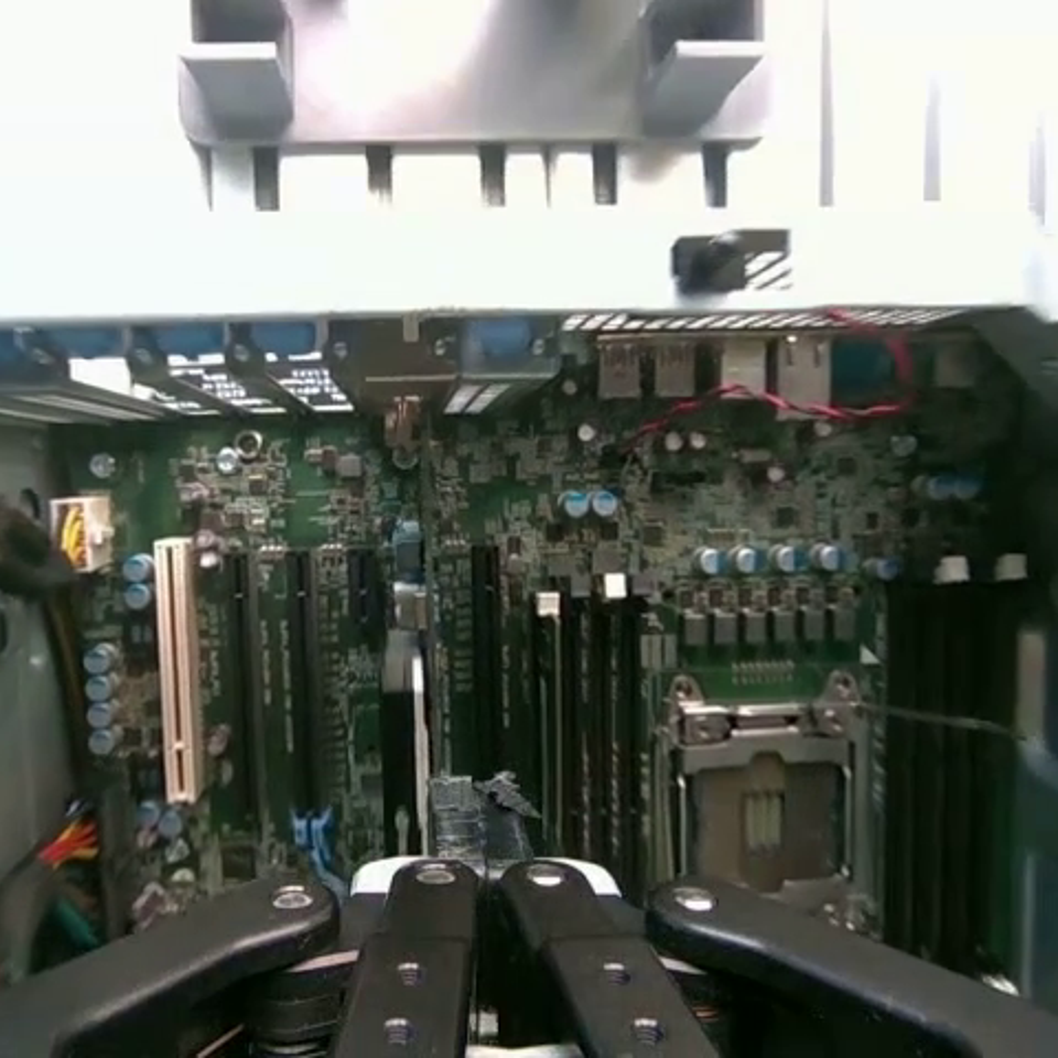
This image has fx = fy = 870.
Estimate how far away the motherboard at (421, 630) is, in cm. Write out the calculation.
Real size ≈ 27.4 cm
Edges: (84, 630), (887, 630)
Apparent size = 887 - 84 = 803 px
Depth = focal length × real size / apparent size = 870 × 27.4 / 803 = 29.7 cm
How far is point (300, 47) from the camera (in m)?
0.292
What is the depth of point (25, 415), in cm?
24.2
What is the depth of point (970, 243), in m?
0.142
